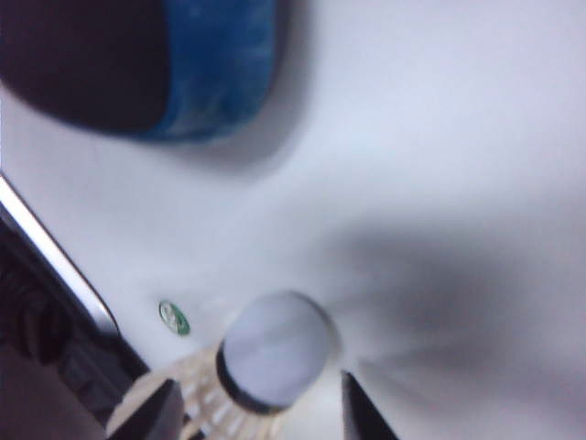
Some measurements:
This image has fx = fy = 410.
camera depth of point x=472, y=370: 86 mm
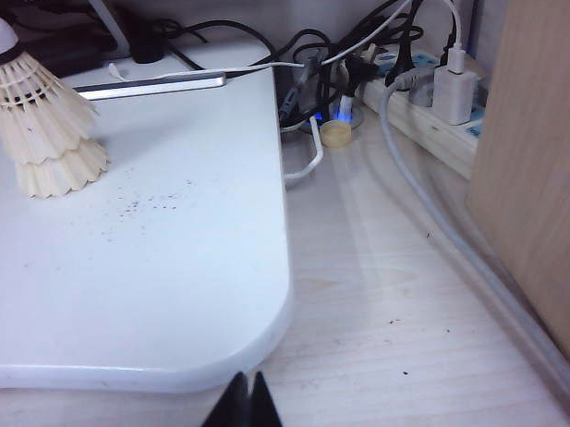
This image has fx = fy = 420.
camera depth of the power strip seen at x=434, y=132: 371 mm
